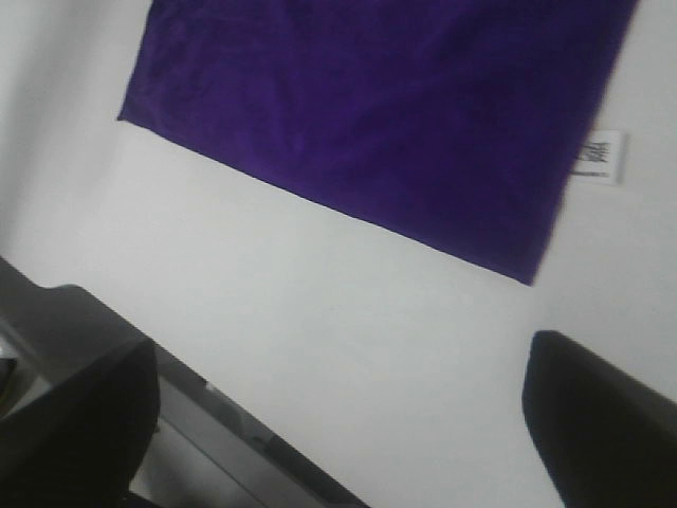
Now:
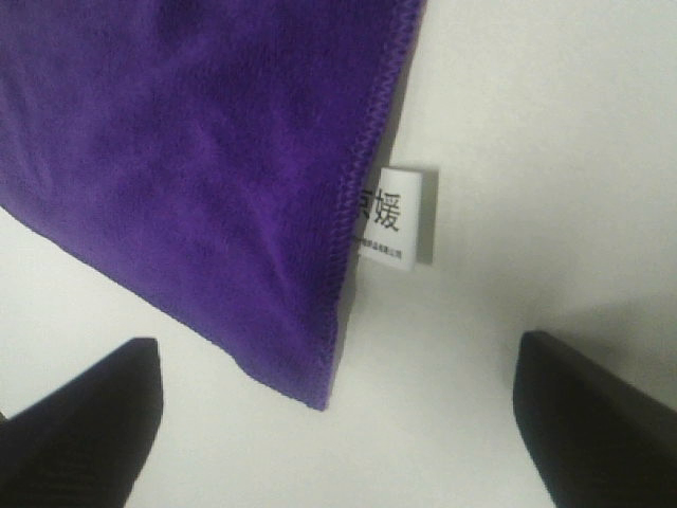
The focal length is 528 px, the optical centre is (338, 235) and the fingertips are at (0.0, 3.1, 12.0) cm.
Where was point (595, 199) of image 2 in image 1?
out of view
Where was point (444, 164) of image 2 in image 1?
[634, 131]
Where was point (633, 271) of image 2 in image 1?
out of view
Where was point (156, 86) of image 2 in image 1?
[427, 86]
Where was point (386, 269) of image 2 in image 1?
[592, 187]
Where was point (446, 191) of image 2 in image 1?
[634, 145]
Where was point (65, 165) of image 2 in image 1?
[322, 137]
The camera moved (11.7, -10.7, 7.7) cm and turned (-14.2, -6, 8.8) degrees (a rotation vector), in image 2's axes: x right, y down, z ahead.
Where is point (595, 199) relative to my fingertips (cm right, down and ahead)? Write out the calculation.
In image 1: out of view, so can't triangulate
Depth by eye: about 10.5 cm
Right of the camera = (x - centre x) * depth / focal length = (595 - 338) * 10.5 / 528 = 5.1 cm
Down from the camera = (y - centre y) * depth / focal length = (199 - 235) * 10.5 / 528 = -0.7 cm
From the fingertips = (right, down, depth) - fingertips = (5.1, -0.7, 10.5) - (0.0, 3.1, 12.0) = (5.1, -3.8, -1.5) cm
Is that point where the fingertips would close? no
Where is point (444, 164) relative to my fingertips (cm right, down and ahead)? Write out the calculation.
In image 1: (634, 131)
Lens distortion: small
Without the rotation = (634, 131) rotated by (14.2, 6, -8.8) degrees = (713, -87)
Parallax in x = 713 - 444 = 269 px
Pixels from centre = 713 - 338 = 375 px
Depth = (focal length * move right - pixels from centre * move ahead) / parallax = (528 * 11.7 - 375 * 7.7) / 269 = (6177.6 - 2887.5) / 269 = 3290.1 / 269 = 12.2 cm
Right of the camera = (x - centre x) * depth / focal length = (444 - 338) * 12.2 / 528 = 2.4 cm
Down from the camera = (y - centre y) * depth / focal length = (164 - 235) * 12.2 / 528 = -1.6 cm
From the fingertips = (right, down, depth) - fingertips = (2.4, -1.6, 12.2) - (0.0, 3.1, 12.0) = (2.4, -4.7, 0.2) cm
Is that point where the fingertips would close? no
